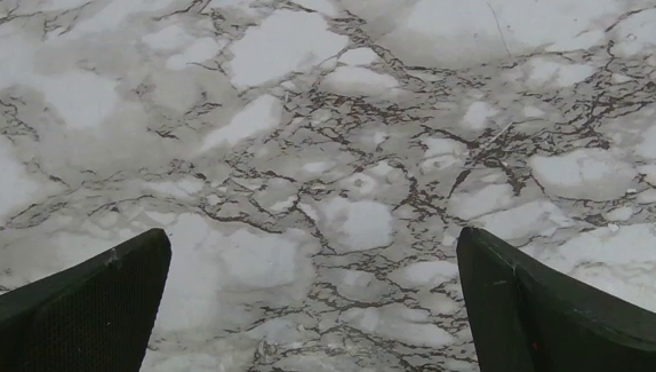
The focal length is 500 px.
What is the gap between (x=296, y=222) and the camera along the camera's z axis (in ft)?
0.674

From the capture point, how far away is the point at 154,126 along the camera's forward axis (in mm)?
231

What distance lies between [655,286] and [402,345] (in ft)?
0.312

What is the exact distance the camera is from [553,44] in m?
0.220

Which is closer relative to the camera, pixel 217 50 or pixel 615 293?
pixel 615 293

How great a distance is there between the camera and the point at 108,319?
0.109 m

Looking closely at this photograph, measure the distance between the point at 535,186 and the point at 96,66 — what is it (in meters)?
0.214

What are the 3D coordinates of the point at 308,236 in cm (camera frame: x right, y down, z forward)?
(-0.8, 2.0, 20.3)

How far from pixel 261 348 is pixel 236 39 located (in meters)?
0.145

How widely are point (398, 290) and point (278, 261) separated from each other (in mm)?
49

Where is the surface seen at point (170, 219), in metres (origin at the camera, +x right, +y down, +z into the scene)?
(-0.067, 0.014, 0.213)

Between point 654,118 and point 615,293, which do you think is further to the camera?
point 654,118

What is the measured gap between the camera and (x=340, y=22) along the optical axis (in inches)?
9.40

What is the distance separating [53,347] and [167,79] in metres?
0.174

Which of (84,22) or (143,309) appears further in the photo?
(84,22)

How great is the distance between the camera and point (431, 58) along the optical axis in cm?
22.5

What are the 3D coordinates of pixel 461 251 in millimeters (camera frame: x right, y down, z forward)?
(40, 20, 148)

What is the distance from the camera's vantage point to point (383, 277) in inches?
7.59

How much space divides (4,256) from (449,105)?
20.5 centimetres

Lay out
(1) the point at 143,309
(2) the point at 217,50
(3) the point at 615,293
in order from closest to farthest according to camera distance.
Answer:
1. (1) the point at 143,309
2. (3) the point at 615,293
3. (2) the point at 217,50

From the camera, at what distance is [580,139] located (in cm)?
20.2

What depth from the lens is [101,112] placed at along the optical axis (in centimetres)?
23.8

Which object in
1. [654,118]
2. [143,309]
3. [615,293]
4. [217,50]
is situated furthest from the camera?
[217,50]
